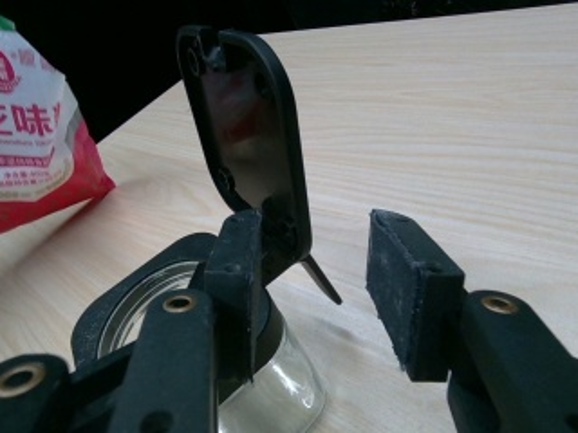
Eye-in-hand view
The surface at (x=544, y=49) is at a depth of 13.5 inches.
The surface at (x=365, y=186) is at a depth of 11.4 inches.
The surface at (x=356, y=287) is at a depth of 9.0 inches.
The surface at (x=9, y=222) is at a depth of 13.3 inches.
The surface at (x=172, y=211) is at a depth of 13.8 inches.
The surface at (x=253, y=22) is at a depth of 57.7 inches.
